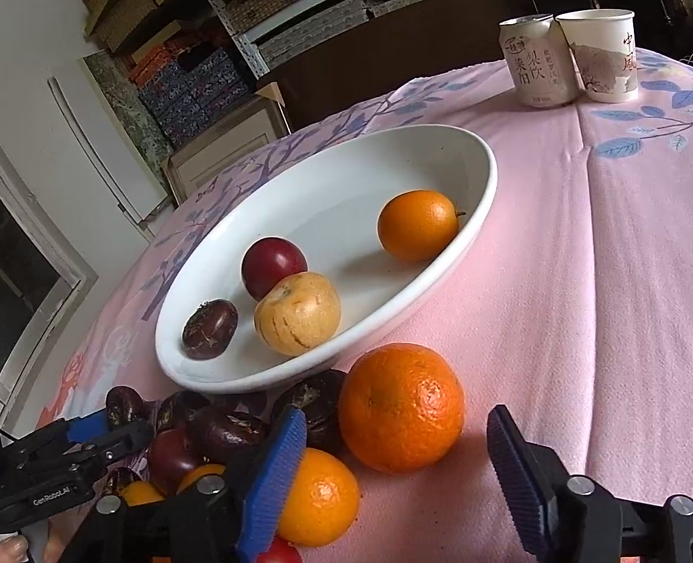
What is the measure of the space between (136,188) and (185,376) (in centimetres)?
152.8

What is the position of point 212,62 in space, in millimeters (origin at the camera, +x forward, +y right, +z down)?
(1220, -552, -866)

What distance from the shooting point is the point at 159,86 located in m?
1.323

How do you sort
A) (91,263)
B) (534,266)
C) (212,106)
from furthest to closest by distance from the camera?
1. (212,106)
2. (91,263)
3. (534,266)

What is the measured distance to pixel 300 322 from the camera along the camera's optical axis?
16.6cm

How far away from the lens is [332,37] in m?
1.043

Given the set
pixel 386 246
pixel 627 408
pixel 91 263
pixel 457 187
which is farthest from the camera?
pixel 91 263

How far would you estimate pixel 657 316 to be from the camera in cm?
10.6

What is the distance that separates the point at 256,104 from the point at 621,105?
119.0 centimetres

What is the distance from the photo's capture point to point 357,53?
1.021 metres

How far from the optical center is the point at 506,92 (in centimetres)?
35.1

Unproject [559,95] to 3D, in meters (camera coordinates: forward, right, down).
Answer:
(0.271, 0.188, -0.179)

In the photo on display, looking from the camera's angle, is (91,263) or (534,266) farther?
(91,263)

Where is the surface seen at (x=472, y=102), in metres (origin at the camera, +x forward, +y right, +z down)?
(0.366, 0.133, -0.204)

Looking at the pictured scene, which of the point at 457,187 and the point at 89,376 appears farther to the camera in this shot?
the point at 89,376

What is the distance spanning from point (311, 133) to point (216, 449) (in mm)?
516

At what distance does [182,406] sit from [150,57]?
169.5cm

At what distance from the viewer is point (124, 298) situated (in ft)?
1.529

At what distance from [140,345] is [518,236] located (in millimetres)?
355

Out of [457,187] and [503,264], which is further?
[457,187]

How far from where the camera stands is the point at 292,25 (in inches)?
41.21

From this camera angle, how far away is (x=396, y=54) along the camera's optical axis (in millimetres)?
985

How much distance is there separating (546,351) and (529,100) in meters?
0.279
